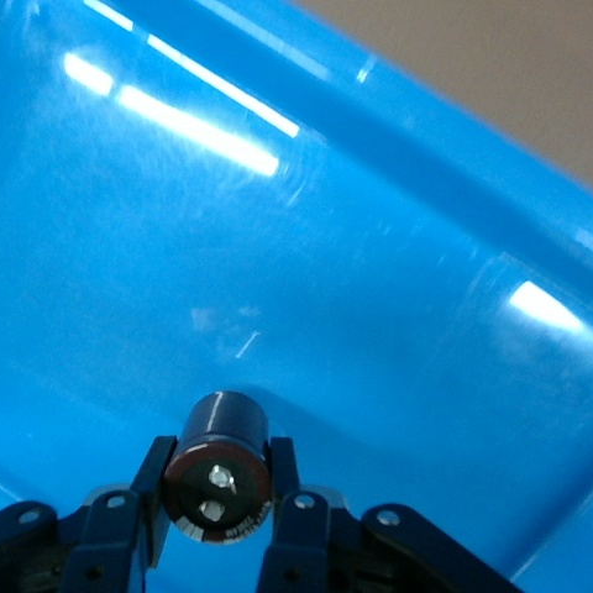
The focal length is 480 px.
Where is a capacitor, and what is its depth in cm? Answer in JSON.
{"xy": [216, 481], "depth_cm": 13.7}
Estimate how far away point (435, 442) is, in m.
0.18
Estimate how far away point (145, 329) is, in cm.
19.0
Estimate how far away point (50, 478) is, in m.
0.21
